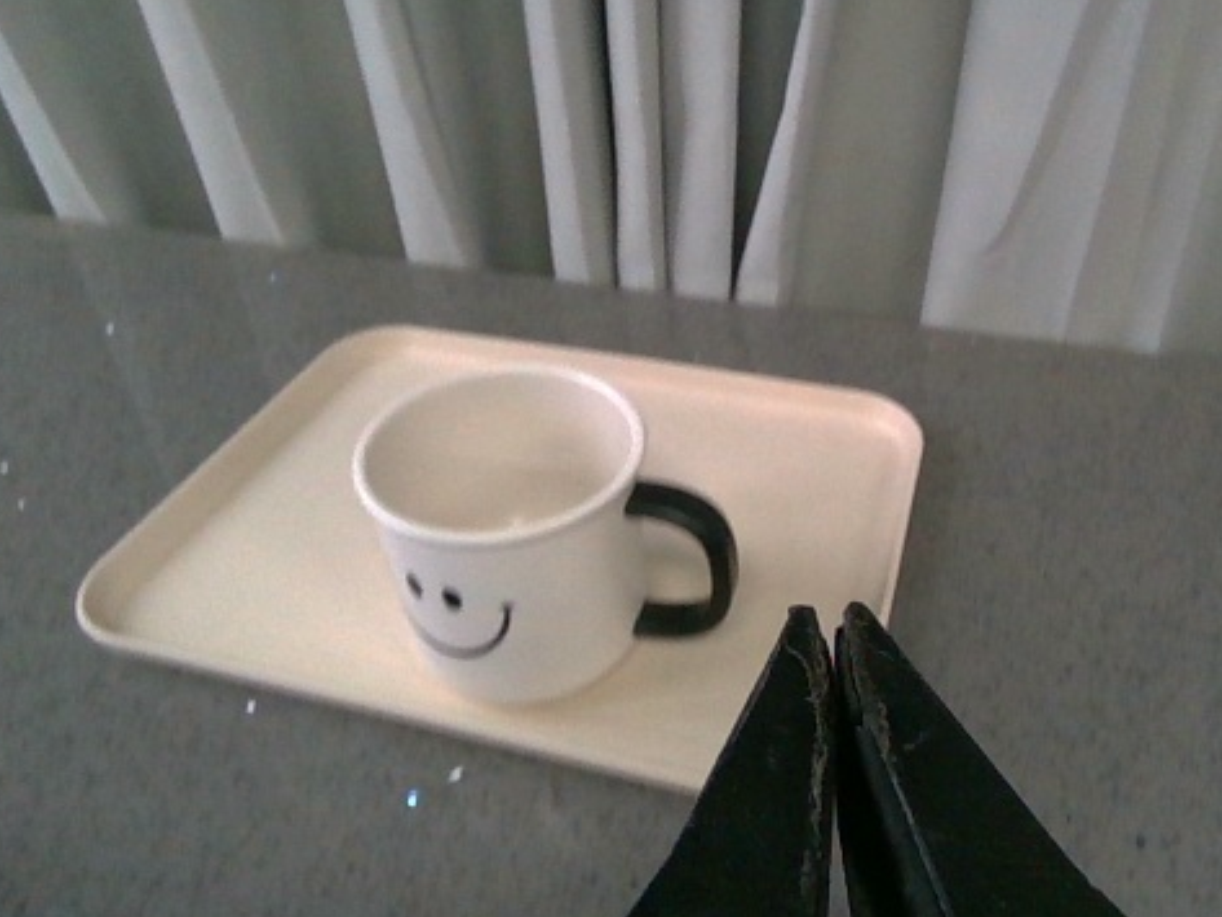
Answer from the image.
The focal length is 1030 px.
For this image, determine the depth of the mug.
39.2 centimetres.

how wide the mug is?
8.4 centimetres.

